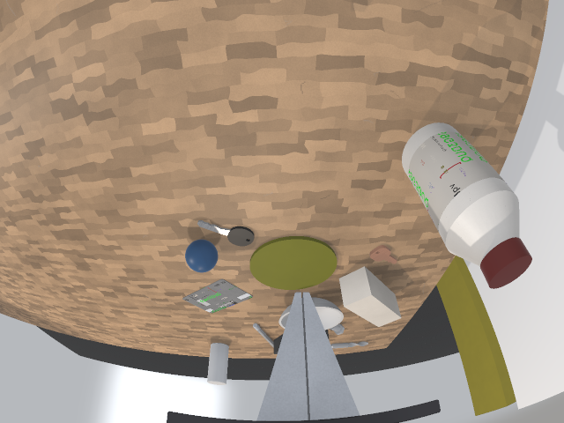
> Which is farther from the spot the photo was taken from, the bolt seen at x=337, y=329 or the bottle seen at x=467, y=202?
the bolt
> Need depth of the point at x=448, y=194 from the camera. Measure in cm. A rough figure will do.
approximately 14 cm
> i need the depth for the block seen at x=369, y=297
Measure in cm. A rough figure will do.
approximately 27 cm
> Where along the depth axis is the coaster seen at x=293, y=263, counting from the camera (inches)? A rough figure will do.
approximately 11 in
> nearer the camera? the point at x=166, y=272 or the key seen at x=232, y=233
the key seen at x=232, y=233
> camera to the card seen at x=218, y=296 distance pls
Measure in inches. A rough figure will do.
approximately 13 in
